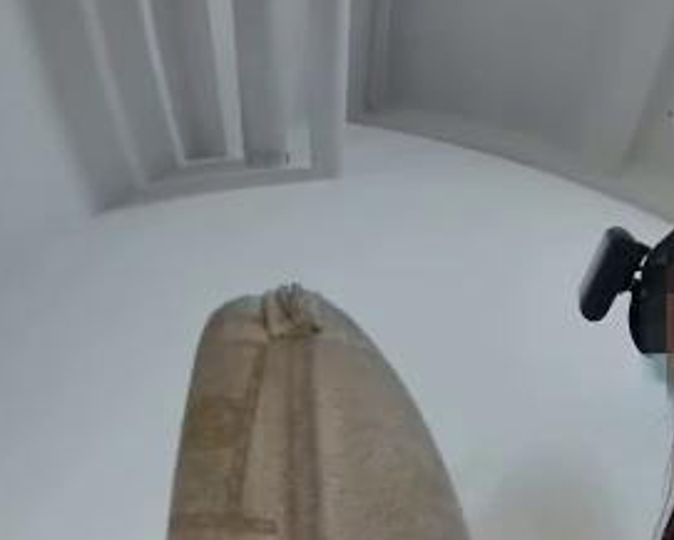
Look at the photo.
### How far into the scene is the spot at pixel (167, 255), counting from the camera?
84 cm

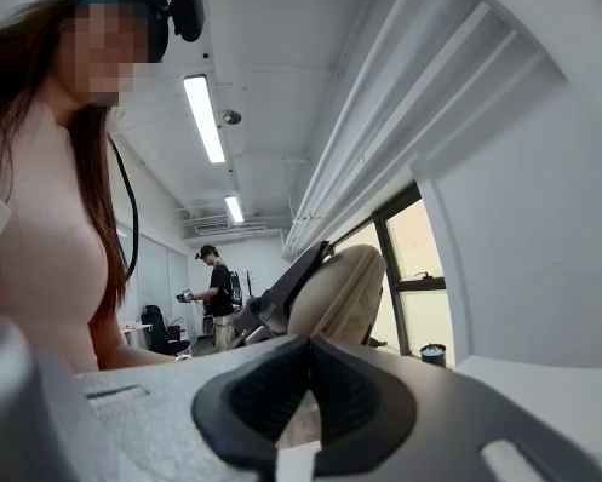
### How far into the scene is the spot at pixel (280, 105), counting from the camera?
216 cm

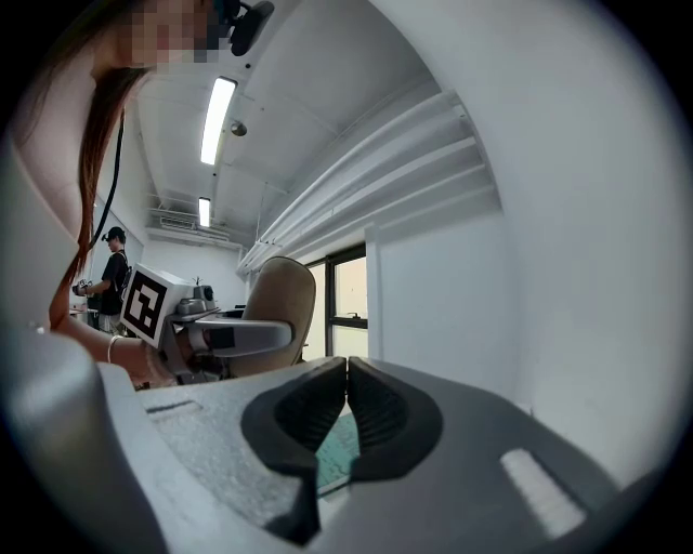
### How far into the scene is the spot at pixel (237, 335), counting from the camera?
14 cm

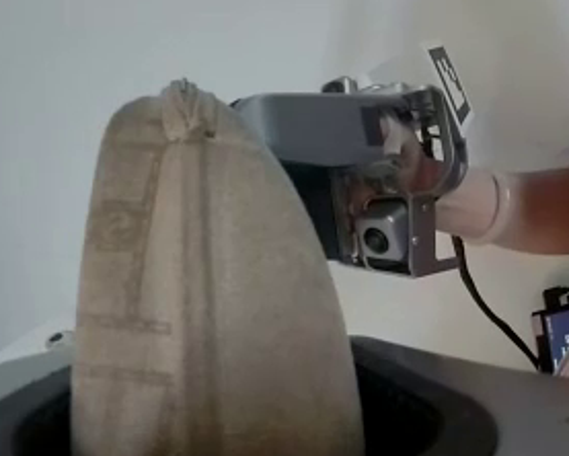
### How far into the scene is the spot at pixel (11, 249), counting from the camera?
60 cm

